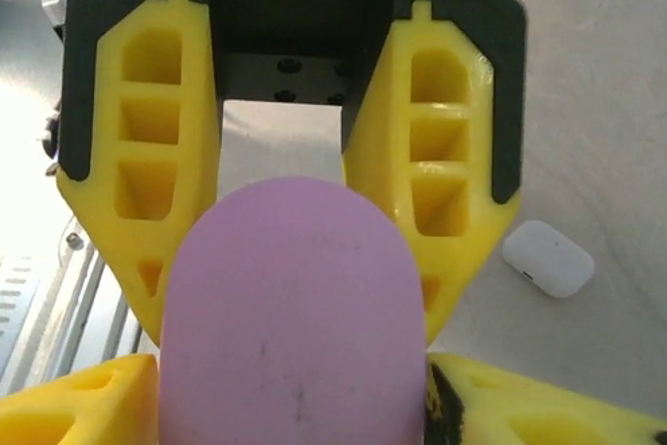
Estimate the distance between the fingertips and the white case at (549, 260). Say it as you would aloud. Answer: fourteen inches
